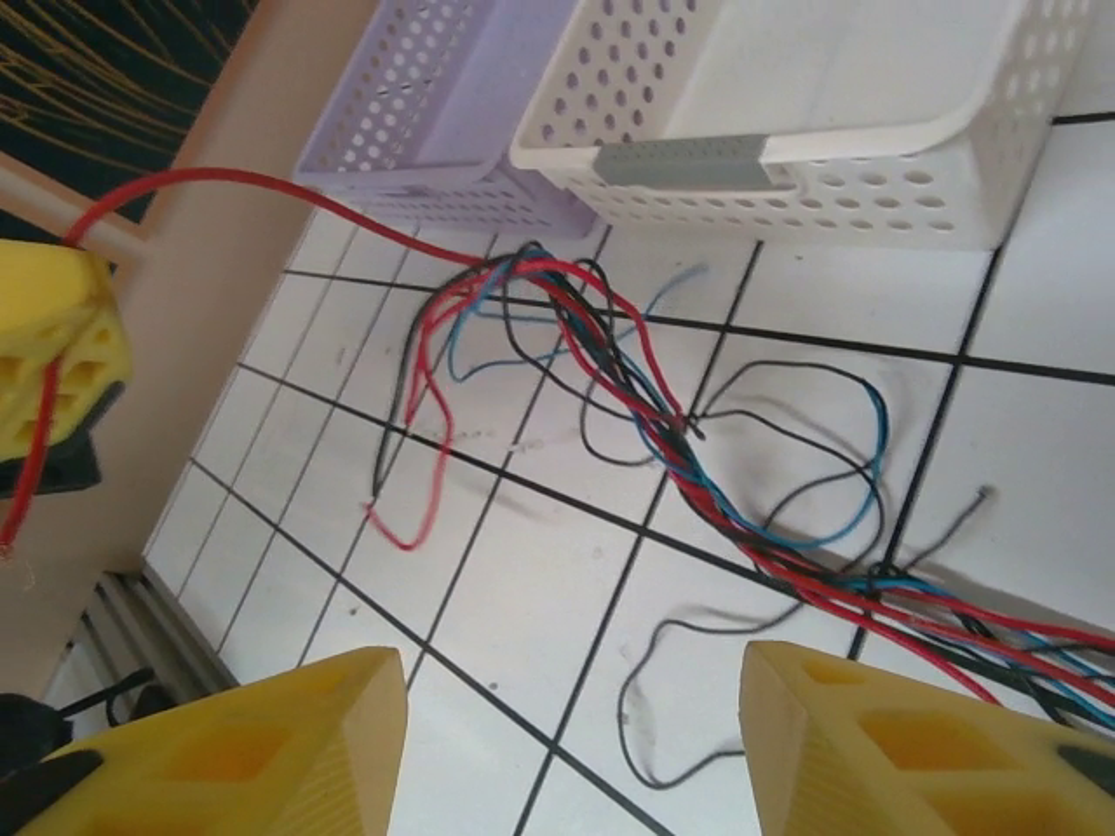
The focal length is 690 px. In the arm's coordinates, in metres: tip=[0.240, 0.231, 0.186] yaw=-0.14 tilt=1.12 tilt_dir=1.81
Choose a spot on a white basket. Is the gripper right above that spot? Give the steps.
White basket: at (854, 86)
Where the gripper would land: (914, 754)
Gap right in the picture ≈ 0.049 m (measured in the arm's xy plane; from this camera angle, the point appears left of the landing spot)
Gap up in the picture ≈ 0.276 m
Picture right, in the arm's axes = (cos(yaw), sin(yaw)) = (cos(-0.14), sin(-0.14)) = (0.990, -0.140)
Picture up, in the arm's axes = (-sin(yaw), cos(yaw)) = (0.140, 0.990)
Move = gap right × picture right + gap up × picture up = 0.049 × (0.990, -0.140) + 0.276 × (0.140, 0.990) = (0.087, 0.266) m
New position = tip + move = (0.240, 0.231) + (0.087, 0.266) = (0.327, 0.497) m
Distance to move = √(0.087² + 0.266²) = 0.280 m
Lined up (within 0.02 m)? 0.280 ≥ 0.02, so no
